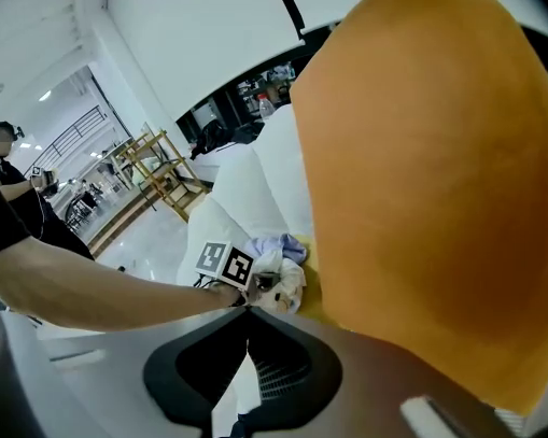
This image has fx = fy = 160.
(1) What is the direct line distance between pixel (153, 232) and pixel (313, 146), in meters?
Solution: 1.808 meters
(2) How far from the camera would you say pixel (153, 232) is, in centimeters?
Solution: 145.1 centimeters
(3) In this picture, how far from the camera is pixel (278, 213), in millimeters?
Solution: 563 millimeters
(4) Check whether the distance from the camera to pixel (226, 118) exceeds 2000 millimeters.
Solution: no
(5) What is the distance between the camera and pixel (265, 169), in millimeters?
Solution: 520 millimeters
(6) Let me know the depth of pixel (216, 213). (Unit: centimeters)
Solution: 58.5 centimeters
